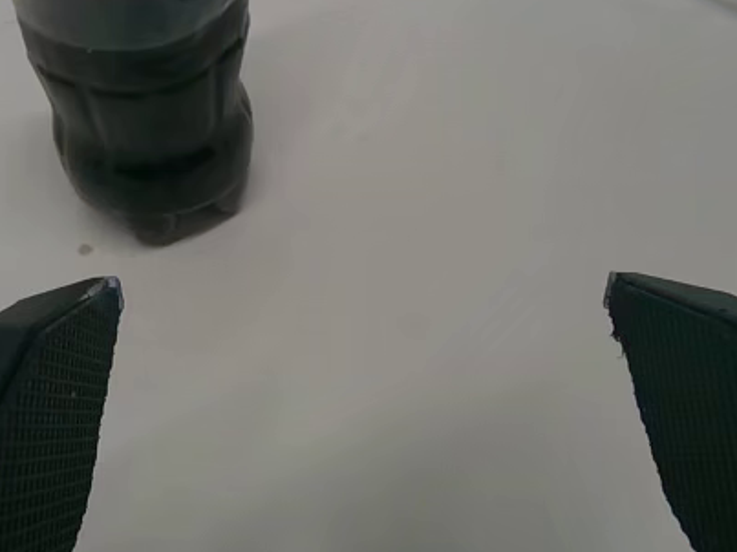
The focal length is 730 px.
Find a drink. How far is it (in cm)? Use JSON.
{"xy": [136, 44], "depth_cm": 17.7}
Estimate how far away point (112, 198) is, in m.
0.215
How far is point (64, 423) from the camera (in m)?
0.079
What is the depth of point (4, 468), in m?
0.064
